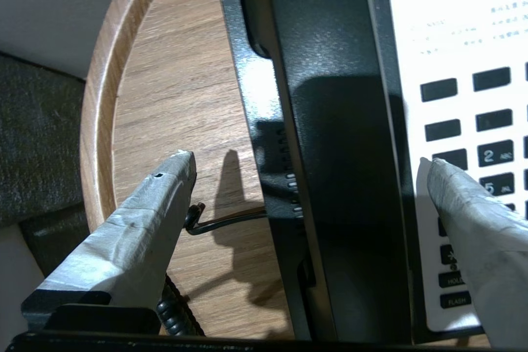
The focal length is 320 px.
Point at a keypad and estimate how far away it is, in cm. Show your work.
Position in the image: (495, 153)
Edge pixels: (478, 156), (512, 150)
Size in pixels = √((512 - 478)² + (156 - 150)²) = 35 px
Real size ≈ 1.6 cm
Distance from the camera = focal length · real size / size in pixels = 320 · 1.6 / 35 = 14.6 cm
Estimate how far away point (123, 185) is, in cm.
19.1
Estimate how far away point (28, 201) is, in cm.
45.3
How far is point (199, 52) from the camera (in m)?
0.184
